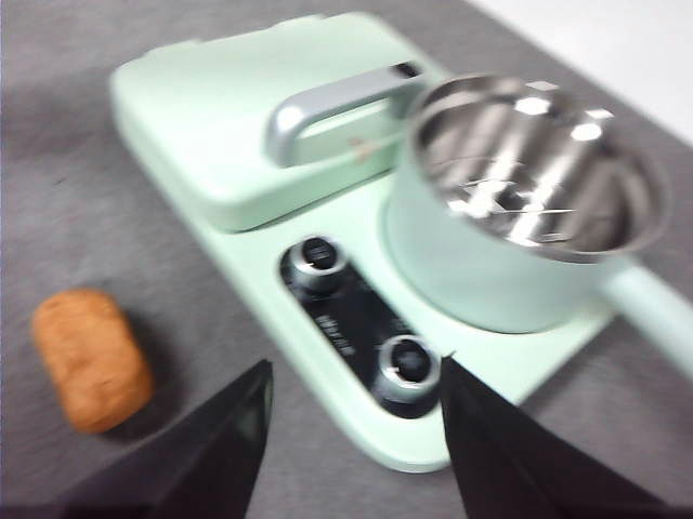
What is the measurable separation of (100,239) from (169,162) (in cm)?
9.7

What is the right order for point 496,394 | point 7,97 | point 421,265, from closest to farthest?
1. point 496,394
2. point 421,265
3. point 7,97

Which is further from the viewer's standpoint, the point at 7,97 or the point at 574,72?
the point at 574,72

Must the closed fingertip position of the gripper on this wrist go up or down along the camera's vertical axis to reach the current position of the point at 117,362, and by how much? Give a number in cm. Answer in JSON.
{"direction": "down", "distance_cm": 2.9}

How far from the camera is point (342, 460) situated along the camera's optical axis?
0.995 ft

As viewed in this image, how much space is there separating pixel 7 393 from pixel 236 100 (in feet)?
0.790

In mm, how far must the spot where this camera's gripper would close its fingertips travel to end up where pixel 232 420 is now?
40

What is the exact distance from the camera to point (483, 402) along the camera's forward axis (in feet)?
0.314

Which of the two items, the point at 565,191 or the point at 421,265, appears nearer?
the point at 421,265

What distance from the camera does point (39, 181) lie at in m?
0.394

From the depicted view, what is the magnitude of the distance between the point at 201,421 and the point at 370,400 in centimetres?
19.1

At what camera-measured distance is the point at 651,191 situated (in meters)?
0.289

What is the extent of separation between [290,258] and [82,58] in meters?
0.360

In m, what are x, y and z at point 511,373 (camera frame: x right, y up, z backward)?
(0.095, -0.071, -0.298)

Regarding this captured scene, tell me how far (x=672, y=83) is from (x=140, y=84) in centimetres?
60.7

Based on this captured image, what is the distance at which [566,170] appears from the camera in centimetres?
33.3

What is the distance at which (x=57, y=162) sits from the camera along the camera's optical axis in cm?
40.9

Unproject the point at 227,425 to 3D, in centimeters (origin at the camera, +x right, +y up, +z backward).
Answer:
(-2.3, -3.1, -8.9)

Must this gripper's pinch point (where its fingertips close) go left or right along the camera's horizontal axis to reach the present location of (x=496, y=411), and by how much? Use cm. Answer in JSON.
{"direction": "right", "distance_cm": 2.6}

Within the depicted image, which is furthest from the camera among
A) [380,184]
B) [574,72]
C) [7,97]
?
[574,72]

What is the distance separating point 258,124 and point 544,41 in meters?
0.539

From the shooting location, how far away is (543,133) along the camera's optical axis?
0.336m

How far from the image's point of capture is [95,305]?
0.960 ft

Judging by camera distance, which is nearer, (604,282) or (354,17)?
(604,282)

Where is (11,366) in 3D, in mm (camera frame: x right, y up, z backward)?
(-215, -68, -306)

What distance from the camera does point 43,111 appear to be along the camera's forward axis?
0.442 m

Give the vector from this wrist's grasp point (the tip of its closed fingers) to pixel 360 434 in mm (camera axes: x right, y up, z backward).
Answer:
(2, -65, -139)
